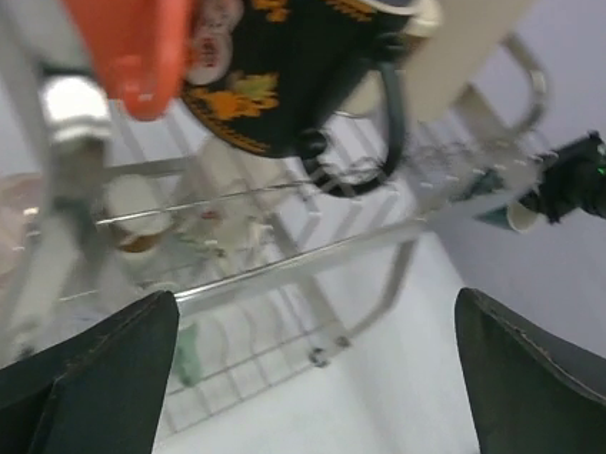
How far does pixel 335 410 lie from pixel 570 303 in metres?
0.43

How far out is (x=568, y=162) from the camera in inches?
24.73

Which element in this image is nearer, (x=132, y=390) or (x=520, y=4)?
(x=132, y=390)

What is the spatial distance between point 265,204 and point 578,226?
533mm

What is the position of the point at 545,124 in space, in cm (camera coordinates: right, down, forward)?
(37.9, -16.0, 86.7)

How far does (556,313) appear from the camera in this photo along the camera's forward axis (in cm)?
87.6

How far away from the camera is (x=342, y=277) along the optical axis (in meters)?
0.80

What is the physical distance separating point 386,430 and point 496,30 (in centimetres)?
49.5

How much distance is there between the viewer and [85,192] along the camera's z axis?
0.20 meters

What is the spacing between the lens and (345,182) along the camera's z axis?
31.4 centimetres

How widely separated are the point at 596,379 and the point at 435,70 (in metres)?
0.37

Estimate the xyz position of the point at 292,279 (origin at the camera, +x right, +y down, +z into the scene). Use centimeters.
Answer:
(-0.5, 2.5, 27.3)

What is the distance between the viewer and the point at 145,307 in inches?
5.04

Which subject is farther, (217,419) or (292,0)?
(217,419)

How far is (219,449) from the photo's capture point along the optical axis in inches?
22.46

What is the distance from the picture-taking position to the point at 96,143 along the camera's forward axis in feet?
0.61

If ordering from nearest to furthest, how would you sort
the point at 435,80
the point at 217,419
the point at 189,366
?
the point at 435,80, the point at 189,366, the point at 217,419

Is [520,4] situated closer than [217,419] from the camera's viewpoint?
Yes

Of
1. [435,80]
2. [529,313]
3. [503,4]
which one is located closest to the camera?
[503,4]

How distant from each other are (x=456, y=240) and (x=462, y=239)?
1.2cm

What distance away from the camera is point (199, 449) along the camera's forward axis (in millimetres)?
560

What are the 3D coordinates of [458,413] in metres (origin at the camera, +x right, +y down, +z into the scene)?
(0.217, 0.261, 0.773)

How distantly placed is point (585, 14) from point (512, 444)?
0.87m
